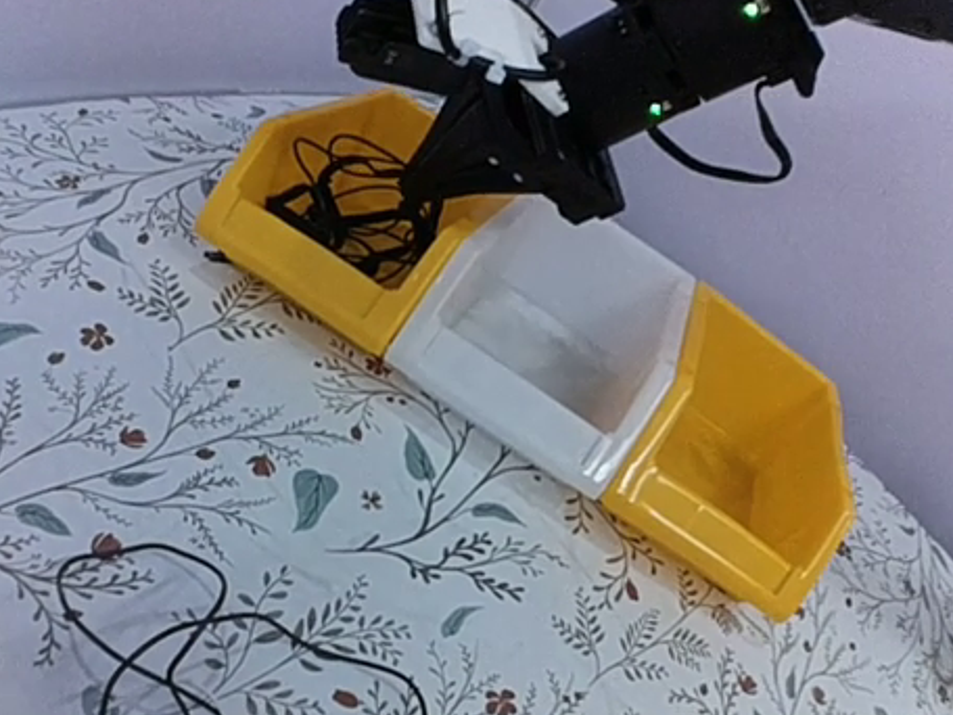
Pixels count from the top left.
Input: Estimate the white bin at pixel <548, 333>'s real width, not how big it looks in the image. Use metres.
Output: 0.12 m.
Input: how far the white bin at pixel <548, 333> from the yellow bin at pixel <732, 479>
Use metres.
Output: 0.15 m.
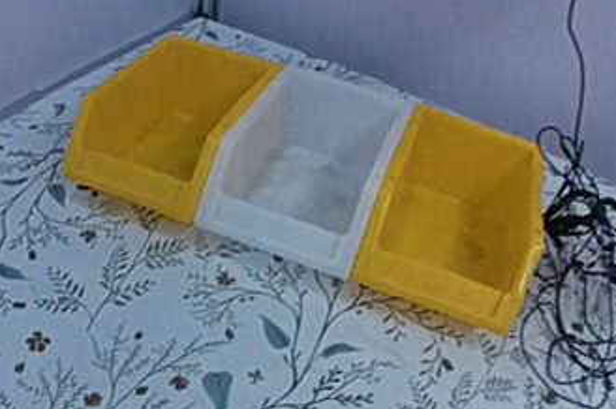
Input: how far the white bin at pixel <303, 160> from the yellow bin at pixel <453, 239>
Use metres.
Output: 0.16 m.
